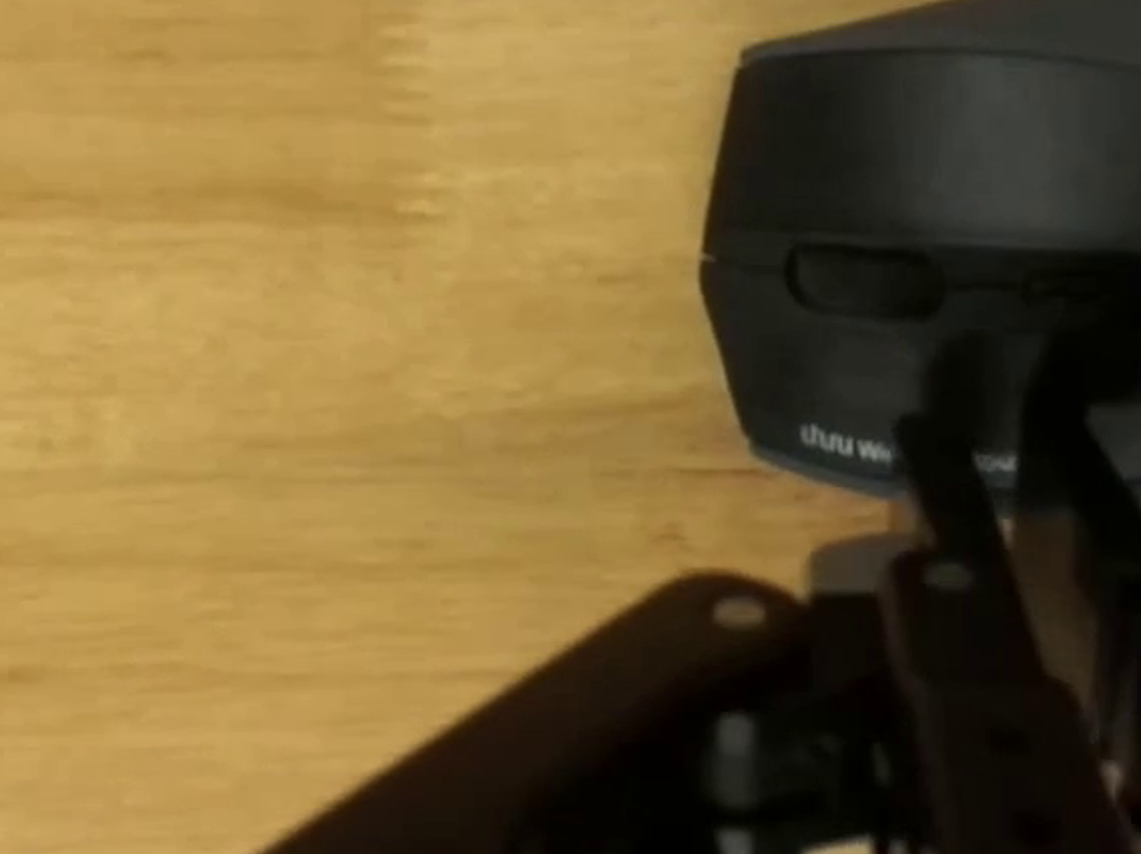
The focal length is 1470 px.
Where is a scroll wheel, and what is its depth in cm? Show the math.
Location: (851, 279)
Endpoints: (786, 278), (944, 287)
Size in the image = √((944 − 786)² + (287 − 278)²) = 158 px
Real size ≈ 1.9 cm
Depth = focal length × real size / size in the image = 1470 × 1.9 / 158 = 17.7 cm
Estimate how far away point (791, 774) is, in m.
0.121
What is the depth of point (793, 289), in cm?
17.5
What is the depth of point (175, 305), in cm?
19.7
